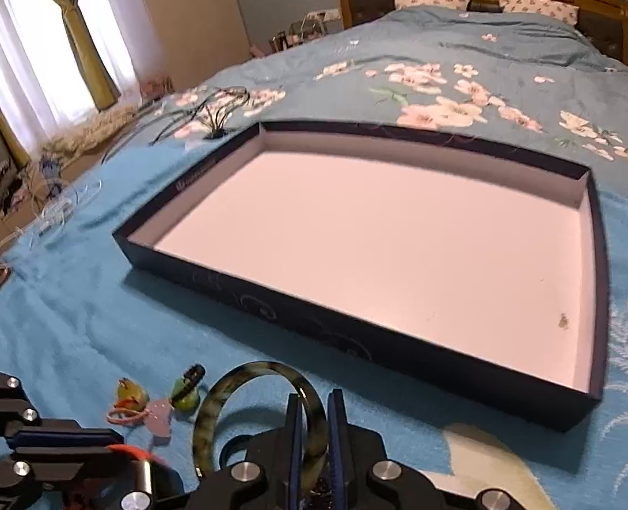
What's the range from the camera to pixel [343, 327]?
14.2cm
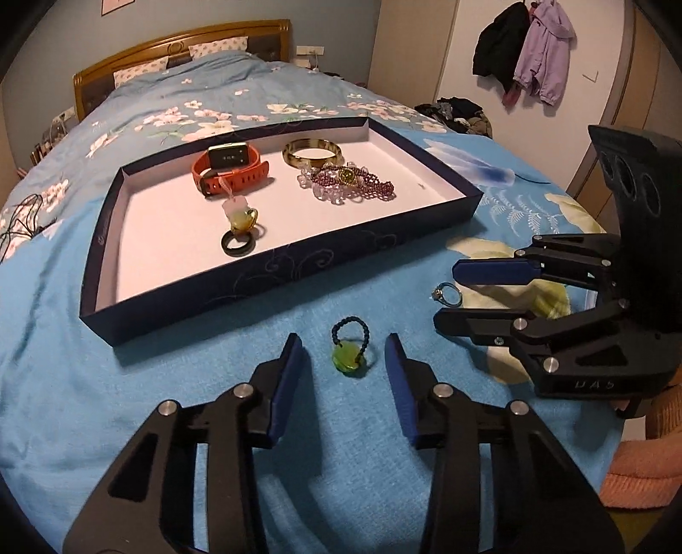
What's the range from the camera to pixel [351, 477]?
9.0cm
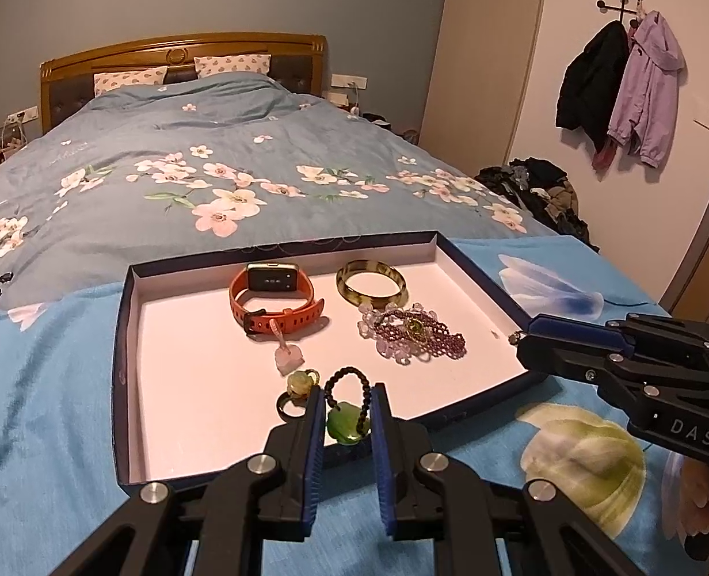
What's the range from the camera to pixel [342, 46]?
196.6cm
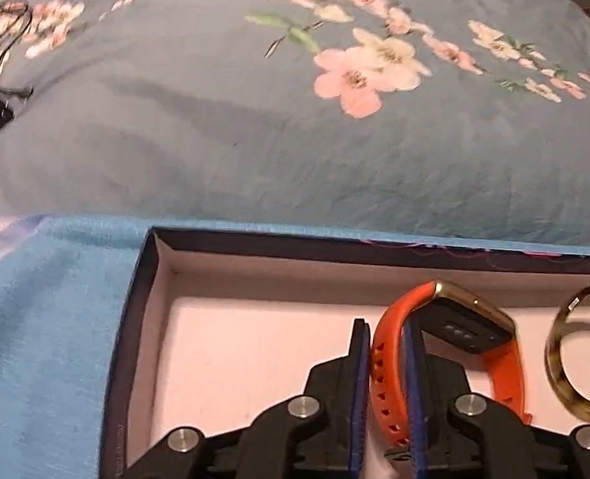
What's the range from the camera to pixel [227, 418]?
13.0cm
